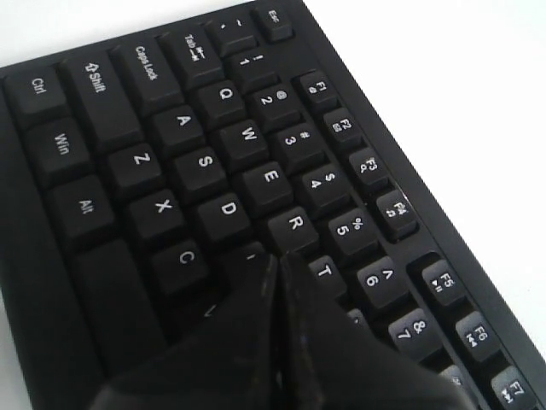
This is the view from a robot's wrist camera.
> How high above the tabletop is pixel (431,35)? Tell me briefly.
Measured up from the tabletop, pixel (431,35) is at 0.0 inches.
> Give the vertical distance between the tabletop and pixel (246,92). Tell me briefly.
Measured up from the tabletop, pixel (246,92) is at 0.8 inches.
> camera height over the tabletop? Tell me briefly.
The camera is 6.1 inches above the tabletop.
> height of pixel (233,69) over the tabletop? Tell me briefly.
Relative to the tabletop, the height of pixel (233,69) is 0.9 inches.
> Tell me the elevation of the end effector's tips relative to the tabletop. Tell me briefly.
To bring its tips level with the tabletop, the hand must descend 1.3 inches.
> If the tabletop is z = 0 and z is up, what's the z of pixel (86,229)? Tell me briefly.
Measured up from the tabletop, pixel (86,229) is at 0.8 inches.
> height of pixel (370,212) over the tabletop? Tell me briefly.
Pixel (370,212) is 0.9 inches above the tabletop.
